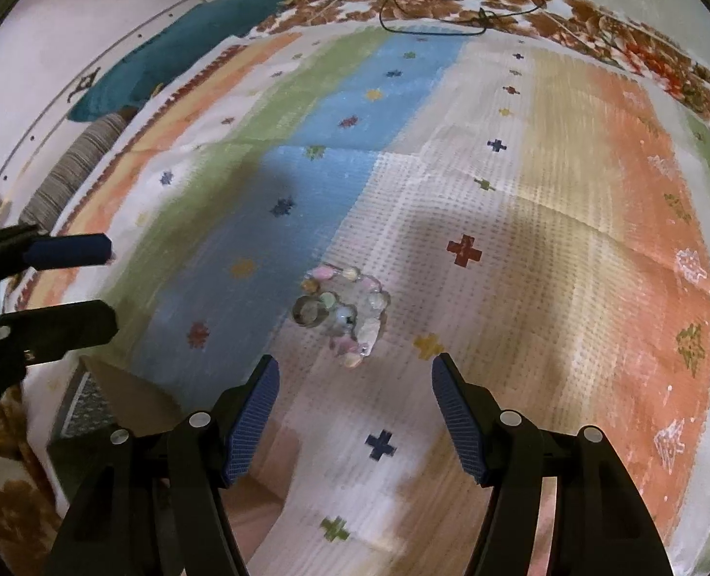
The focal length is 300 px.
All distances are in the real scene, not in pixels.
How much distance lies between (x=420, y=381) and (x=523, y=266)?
0.292ft

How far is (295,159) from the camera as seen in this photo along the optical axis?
0.246 metres

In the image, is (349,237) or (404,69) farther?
(404,69)

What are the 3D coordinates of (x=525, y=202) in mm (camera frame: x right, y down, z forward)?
(115, -58, 172)

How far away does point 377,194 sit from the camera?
0.203 metres

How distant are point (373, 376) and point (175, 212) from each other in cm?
25.3

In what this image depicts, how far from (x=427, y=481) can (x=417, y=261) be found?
0.121m

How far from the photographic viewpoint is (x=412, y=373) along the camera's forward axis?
0.147 metres

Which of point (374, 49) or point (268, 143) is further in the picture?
point (374, 49)

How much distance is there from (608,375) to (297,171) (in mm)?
271

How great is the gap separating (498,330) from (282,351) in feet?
0.404

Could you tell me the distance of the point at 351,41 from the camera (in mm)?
371

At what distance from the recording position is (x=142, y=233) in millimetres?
258

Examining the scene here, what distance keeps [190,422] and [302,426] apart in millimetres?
88

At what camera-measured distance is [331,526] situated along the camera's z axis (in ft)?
0.387

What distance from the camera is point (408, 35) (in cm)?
35.0

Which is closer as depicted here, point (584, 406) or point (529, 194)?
point (584, 406)

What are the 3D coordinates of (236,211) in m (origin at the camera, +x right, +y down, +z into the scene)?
(-0.102, -0.066, 0.236)

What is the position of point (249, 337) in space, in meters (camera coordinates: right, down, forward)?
(-0.067, 0.031, 0.181)

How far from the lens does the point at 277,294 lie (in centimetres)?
18.9

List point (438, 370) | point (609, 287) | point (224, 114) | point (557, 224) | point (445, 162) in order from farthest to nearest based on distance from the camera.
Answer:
point (224, 114), point (445, 162), point (557, 224), point (609, 287), point (438, 370)

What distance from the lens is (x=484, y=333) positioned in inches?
5.75

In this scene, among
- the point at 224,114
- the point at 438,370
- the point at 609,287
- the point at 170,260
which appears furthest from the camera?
the point at 224,114
